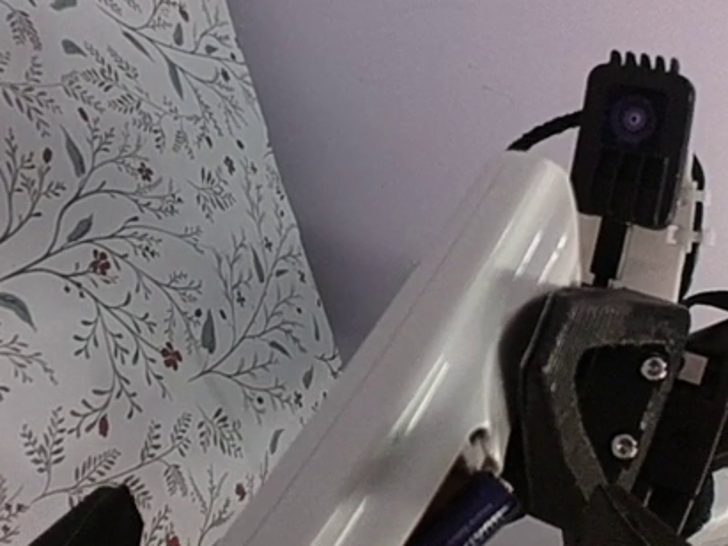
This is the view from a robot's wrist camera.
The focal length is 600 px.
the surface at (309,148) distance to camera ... 66.6 cm
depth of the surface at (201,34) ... 52.5 cm
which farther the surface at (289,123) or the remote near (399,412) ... the surface at (289,123)
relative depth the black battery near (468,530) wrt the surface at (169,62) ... -36.4 cm
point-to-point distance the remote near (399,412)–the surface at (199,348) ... 33.2 cm
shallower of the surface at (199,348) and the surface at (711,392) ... the surface at (711,392)
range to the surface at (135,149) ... 38.7 cm
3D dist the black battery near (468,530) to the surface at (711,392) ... 10.5 cm
